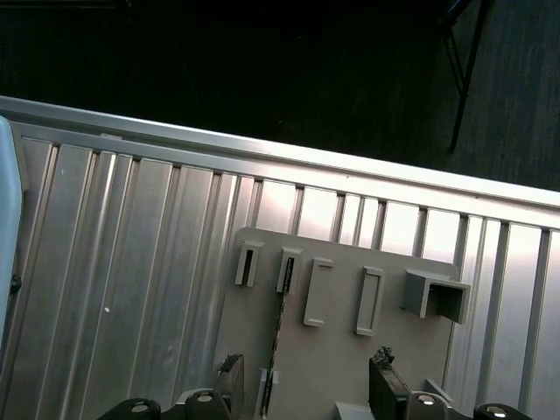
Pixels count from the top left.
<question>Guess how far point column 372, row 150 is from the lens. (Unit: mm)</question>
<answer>Approximately 1153 millimetres.</answer>
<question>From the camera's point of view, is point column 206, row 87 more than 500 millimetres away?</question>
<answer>Yep</answer>
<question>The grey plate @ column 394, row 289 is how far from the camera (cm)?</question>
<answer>About 31.8 centimetres from the camera.</answer>
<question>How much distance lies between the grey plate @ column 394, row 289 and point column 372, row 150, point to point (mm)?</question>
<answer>Around 905 millimetres.</answer>
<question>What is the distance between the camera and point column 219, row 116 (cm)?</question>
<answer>I'd say 115.5 centimetres.</answer>
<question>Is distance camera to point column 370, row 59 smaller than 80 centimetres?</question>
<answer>Nope</answer>
